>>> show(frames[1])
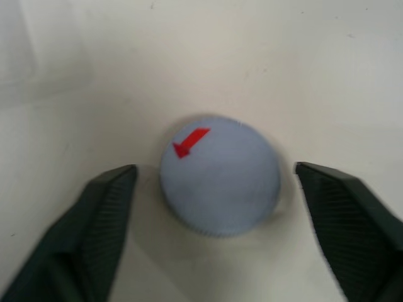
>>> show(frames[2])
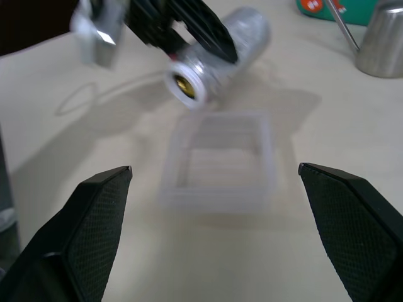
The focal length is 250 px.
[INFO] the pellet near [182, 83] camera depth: 8.9 in
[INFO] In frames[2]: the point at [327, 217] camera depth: 3.3 in
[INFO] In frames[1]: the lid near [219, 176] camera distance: 3.7 in
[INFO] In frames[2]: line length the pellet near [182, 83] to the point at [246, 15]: 4.2 in
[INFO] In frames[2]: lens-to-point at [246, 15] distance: 10.1 in
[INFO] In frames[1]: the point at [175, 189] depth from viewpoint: 3.7 in
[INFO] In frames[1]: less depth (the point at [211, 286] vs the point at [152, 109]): The point at [211, 286]
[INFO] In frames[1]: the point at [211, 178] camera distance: 3.7 in
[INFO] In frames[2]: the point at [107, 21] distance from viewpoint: 7.2 in
